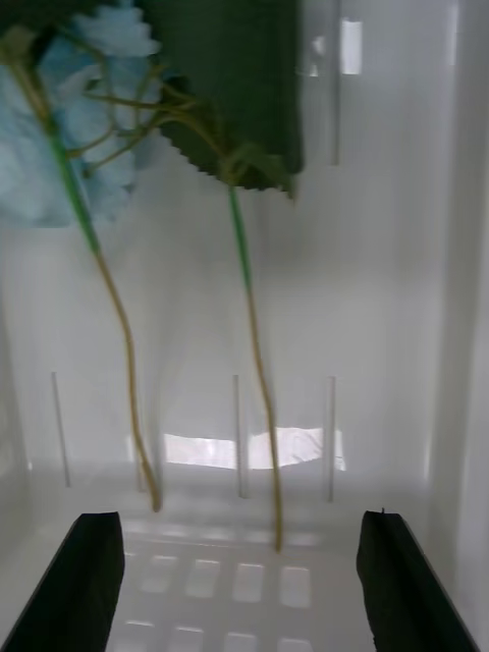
Going by depth from the camera, is point [360, 48] the nearer one relative to point [248, 499]?
=> Yes
If you stretched a string from point [207, 423] straight to point [384, 474], how long would it be? Give it in cm. Roughly is fine.
=> ~10 cm
What's the camera's distance to point [207, 423]? Give it in cm. Roughly is fine.
=> ~23 cm
What's the z-distance of point [175, 278] from the camera? Give it in cm. Roughly is fine.
=> ~21 cm
